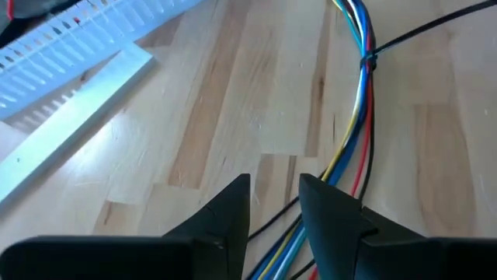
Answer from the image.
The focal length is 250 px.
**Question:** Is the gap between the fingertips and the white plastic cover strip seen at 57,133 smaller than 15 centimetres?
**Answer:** Nope

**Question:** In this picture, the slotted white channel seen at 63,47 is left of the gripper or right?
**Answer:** In this image, the slotted white channel seen at 63,47 sits on the gripper's left.

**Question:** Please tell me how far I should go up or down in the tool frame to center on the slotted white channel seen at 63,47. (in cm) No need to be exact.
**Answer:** The gripper's vertical error to the slotted white channel seen at 63,47, expressed in its own frame, is 6 centimetres up.

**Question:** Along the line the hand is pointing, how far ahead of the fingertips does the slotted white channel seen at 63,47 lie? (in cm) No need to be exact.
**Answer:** Counting only the direction the gripper points, the slotted white channel seen at 63,47 is ahead of the jaw tips by 21 centimetres.

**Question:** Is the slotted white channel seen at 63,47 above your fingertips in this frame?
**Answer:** Yep.

